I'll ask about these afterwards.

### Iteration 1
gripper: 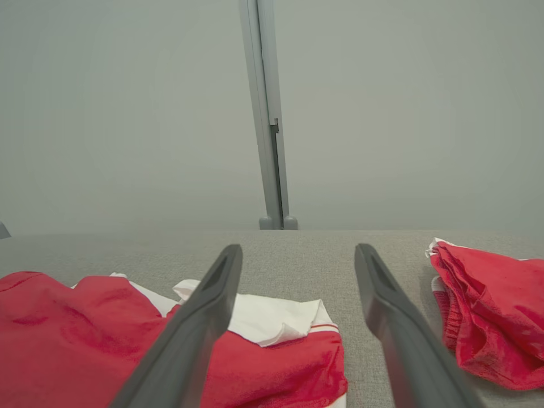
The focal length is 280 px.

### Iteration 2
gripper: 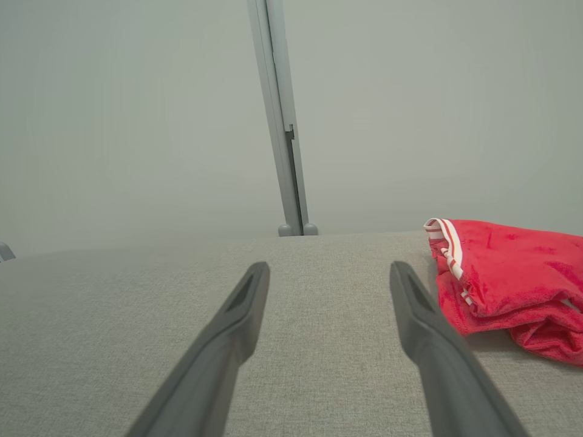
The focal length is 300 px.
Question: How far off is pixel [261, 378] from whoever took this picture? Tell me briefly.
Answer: Maybe 25.6 centimeters.

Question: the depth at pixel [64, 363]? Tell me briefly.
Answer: Maybe 30.9 centimeters.

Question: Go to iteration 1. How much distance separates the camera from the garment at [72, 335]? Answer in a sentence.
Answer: I'd say 22.9 centimeters.

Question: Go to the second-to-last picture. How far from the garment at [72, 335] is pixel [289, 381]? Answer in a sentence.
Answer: The distance is about 18.2 centimeters.

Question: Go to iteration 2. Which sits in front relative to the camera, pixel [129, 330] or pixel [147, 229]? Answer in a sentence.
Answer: Pixel [129, 330] is closer to the camera.

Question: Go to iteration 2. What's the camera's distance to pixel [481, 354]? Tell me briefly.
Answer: 24.1 centimeters or so.

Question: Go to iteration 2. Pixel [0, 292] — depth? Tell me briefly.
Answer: Maybe 48.6 centimeters.

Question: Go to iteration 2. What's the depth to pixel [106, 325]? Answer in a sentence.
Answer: It's about 35.4 centimeters away.

